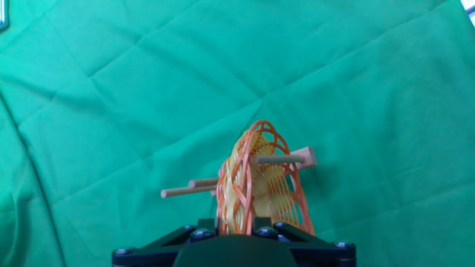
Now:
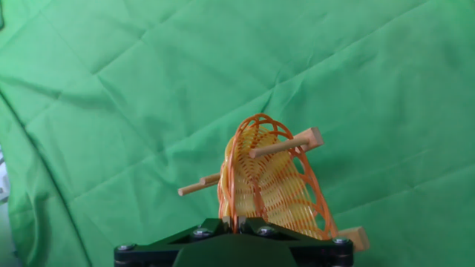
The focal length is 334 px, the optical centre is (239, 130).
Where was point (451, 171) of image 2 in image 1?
[443, 191]
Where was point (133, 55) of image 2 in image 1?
[128, 60]
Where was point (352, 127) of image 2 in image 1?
[341, 140]
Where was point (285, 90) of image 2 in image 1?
[275, 99]
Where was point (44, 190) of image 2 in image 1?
[29, 191]
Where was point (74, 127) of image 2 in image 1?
[65, 129]
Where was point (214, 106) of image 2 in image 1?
[204, 113]
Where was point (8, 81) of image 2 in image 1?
[7, 81]
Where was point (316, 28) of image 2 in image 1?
[309, 39]
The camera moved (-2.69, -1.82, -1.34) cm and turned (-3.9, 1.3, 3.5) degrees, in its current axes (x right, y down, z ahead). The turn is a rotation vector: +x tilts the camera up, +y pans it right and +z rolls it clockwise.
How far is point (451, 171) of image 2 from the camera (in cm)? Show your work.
Match in image 1: (443, 191)
Lens distortion: small
Without the rotation = (443, 191) rotated by (3.9, -1.3, -3.5) degrees = (434, 155)
Parallax in x = 434 - 451 = -17 px
Pixels from centre = 434 - 239 = 195 px
Depth = (focal length * move right - pixels from centre * move ahead) / parallax = (334 * (-2.69) - 195 * (-1.34)) / (-17) = (-898.46 - (-261.3)) / (-17) = -637.16 / (-17) = 37.5 cm
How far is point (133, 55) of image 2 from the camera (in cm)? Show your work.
Match in image 1: (128, 60)
Lens distortion: small
Without the rotation = (128, 60) rotated by (3.9, -1.3, -3.5) degrees = (113, 43)
Parallax in x = 113 - 133 = -20 px
Pixels from centre = 113 - 239 = -126 px
Depth = (focal length * move right - pixels from centre * move ahead) / parallax = (334 * (-2.69) - (-126) * (-1.34)) / (-20) = (-898.46 - 168.84) / (-20) = -1067.3 / (-20) = 53.4 cm
